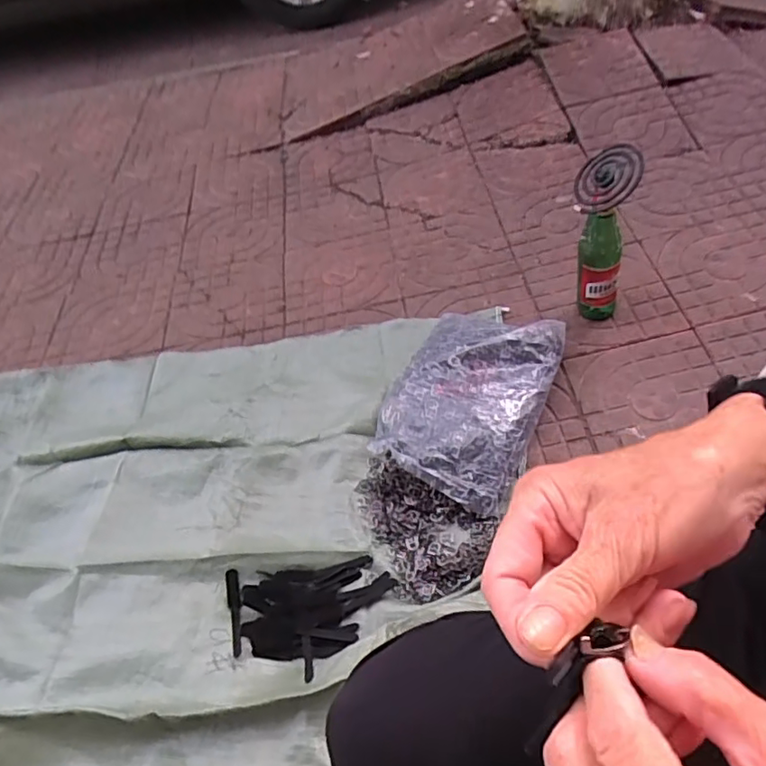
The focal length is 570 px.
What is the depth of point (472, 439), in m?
0.90
